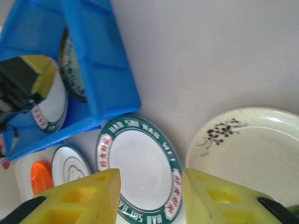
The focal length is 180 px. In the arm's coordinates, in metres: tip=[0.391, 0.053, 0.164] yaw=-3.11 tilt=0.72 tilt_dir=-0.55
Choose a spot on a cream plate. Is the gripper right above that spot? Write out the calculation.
Cream plate: pixel (252, 149)
Where the gripper would land: (225, 132)
Error right in the image ≈ 0.027 m
Error up in the image ≈ -0.017 m
Image right, in the arm's axes = (cos(yaw), sin(yaw)) = (cos(-3.11), sin(-3.11)) = (-1.000, -0.032)
Image up, in the arm's axes = (-sin(yaw), cos(yaw)) = (0.032, -1.000)
Move = error right × image right + error up × image up = 0.027 × (-1.000, -0.032) + (-0.017) × (0.032, -1.000) = (-0.028, 0.016) m
New position = tip + move = (0.391, 0.053) + (-0.028, 0.016) = (0.363, 0.069) m
Distance to move = √((-0.028)² + 0.016²) = 0.032 m
Lined up (within 0.02 m)? 0.032 ≥ 0.02, so no
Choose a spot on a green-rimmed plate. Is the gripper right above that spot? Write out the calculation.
Green-rimmed plate: pixel (138, 168)
Where the gripper would land: (225, 132)
Error right in the image ≈ -0.135 m
Error up in the image ≈ -0.079 m
Image right, in the arm's axes = (cos(yaw), sin(yaw)) = (cos(-3.11), sin(-3.11)) = (-1.000, -0.032)
Image up, in the arm's axes = (-sin(yaw), cos(yaw)) = (0.032, -1.000)
Move = error right × image right + error up × image up = -0.135 × (-1.000, -0.032) + (-0.079) × (0.032, -1.000) = (0.132, 0.083) m
New position = tip + move = (0.391, 0.053) + (0.132, 0.083) = (0.523, 0.136) m
Distance to move = √(0.132² + 0.083²) = 0.156 m
Lined up (within 0.02 m)? 0.156 ≥ 0.02, so no
